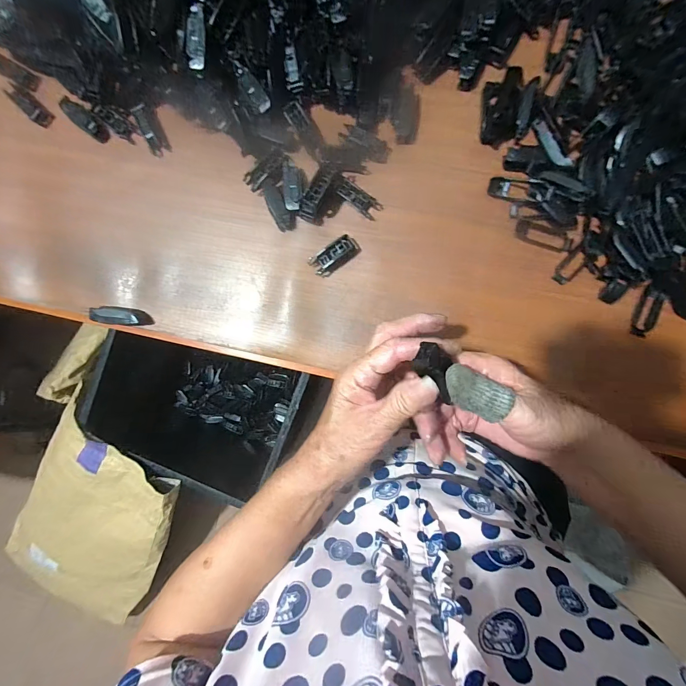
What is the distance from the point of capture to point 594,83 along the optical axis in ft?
0.97

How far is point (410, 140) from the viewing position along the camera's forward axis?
33.3cm

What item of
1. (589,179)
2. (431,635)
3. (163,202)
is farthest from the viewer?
(163,202)

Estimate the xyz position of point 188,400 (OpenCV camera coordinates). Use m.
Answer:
(-0.444, 0.166, 0.960)

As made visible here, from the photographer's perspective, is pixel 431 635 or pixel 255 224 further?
pixel 255 224

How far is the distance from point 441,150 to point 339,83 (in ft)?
0.37

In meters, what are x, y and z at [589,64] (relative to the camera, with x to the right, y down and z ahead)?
(0.220, -0.248, 0.297)

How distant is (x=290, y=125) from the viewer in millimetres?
329

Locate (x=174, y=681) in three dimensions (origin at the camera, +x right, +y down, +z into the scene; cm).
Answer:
(-11.4, 22.9, 22.5)

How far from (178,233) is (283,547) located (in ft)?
1.06

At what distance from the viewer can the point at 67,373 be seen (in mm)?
765

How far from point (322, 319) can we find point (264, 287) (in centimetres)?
7.0

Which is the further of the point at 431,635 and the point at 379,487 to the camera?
the point at 379,487

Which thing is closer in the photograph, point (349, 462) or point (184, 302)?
point (349, 462)

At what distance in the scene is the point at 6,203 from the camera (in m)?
0.38

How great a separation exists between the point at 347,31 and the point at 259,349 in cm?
30.5

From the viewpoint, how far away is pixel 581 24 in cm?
30.7

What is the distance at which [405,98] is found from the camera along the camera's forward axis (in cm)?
31.7

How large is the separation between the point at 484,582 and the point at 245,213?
0.39 m

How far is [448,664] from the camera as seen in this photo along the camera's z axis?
0.608 feet

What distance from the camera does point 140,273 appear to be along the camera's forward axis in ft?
1.20

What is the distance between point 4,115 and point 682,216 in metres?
0.68

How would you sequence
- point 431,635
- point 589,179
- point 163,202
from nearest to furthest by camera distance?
point 431,635 < point 589,179 < point 163,202
